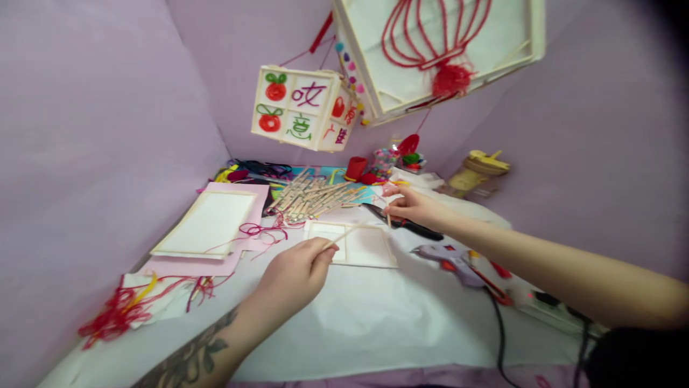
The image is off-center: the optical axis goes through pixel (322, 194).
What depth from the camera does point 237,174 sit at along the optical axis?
51.5cm

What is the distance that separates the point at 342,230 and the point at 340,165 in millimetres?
367

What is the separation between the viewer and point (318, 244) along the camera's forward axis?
0.21m

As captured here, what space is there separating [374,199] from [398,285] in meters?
0.28

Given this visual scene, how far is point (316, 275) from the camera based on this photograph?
0.20 m

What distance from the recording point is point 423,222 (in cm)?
28.1

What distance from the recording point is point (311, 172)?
58.5cm

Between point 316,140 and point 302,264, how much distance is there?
0.26 metres

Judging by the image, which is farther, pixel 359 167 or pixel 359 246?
pixel 359 167

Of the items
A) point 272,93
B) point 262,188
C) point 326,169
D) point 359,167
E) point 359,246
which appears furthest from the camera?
point 326,169

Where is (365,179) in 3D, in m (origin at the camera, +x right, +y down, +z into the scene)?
(0.142, -0.064, 0.556)

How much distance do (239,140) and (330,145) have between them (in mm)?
426

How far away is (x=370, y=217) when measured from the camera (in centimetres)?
43.5

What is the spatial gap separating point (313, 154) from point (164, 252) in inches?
20.47

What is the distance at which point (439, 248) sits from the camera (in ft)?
1.17

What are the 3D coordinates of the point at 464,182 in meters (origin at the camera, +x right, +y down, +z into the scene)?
(0.386, -0.043, 0.461)

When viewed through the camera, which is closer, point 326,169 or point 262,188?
point 262,188

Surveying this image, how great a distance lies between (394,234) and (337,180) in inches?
11.04

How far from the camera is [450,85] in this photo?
213 millimetres

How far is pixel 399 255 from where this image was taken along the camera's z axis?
0.35 meters

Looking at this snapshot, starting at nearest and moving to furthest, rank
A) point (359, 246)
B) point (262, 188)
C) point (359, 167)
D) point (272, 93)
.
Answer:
point (272, 93) < point (359, 246) < point (262, 188) < point (359, 167)

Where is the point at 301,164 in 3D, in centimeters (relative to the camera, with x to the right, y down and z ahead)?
(-7.7, -14.2, 61.1)
